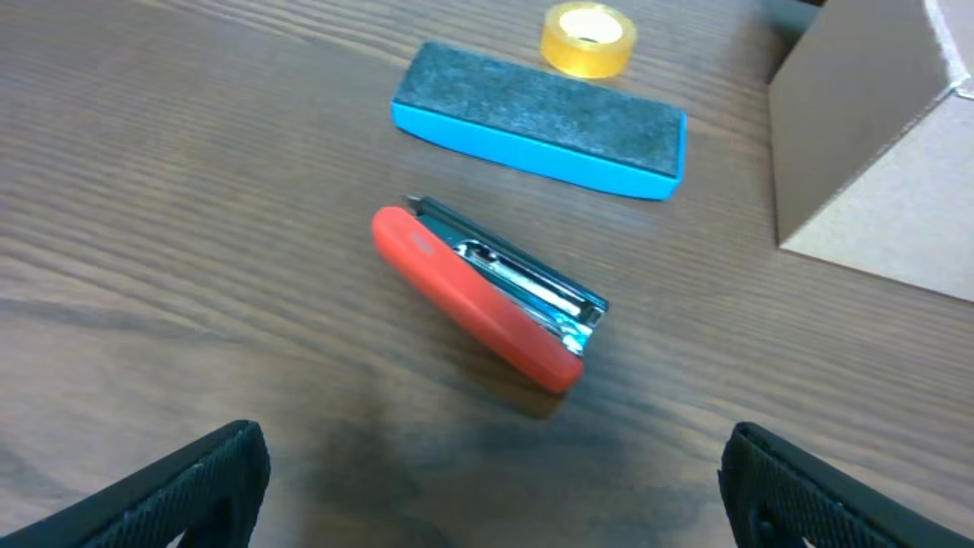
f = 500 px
Lengthwise, the blue eraser at (542, 122) comes in at around 142mm.
The distance from the camera to the box at (871, 96) comes out to 205mm.
Of the blue eraser at (542, 122) and the yellow tape roll at (589, 32), the one farther from the camera is the yellow tape roll.
